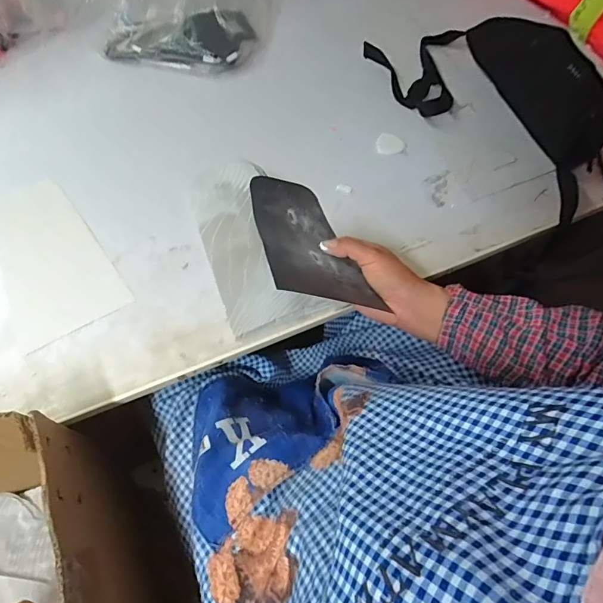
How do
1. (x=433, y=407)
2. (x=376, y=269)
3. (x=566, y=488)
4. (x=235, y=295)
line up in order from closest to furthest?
(x=566, y=488), (x=433, y=407), (x=376, y=269), (x=235, y=295)

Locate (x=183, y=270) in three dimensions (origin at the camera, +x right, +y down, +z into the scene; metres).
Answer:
(-0.153, -0.037, 0.525)

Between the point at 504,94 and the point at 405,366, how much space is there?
0.432m

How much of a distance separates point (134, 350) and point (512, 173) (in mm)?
560

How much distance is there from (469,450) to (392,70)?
631 mm

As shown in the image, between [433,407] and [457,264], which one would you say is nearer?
[433,407]

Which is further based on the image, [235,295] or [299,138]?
[299,138]

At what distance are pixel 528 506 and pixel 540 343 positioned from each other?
0.226 meters

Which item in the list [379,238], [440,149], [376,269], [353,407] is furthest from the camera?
[440,149]

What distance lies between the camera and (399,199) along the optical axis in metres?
0.609

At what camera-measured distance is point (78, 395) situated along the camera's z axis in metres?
0.445

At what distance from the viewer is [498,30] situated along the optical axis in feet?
2.083

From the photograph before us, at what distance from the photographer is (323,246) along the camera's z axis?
18.92 inches

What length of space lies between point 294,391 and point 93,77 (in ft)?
1.950

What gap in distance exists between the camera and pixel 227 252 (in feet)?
1.726

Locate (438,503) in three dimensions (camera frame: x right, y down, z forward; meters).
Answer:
(0.078, 0.117, 0.240)

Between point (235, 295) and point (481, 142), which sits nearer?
point (235, 295)

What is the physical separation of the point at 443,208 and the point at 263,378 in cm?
34.7

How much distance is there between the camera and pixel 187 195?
1.832 ft

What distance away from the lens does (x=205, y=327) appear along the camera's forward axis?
491 millimetres

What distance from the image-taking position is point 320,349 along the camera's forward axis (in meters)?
0.657

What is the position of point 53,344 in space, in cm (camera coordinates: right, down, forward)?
(-28.9, 5.1, 46.1)

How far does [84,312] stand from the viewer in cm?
48.7
